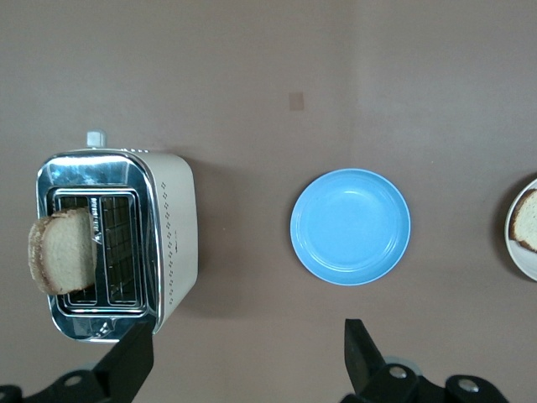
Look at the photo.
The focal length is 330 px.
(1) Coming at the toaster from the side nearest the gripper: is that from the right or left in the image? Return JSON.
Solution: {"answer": "right"}
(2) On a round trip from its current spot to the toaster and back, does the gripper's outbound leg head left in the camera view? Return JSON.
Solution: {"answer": "yes"}
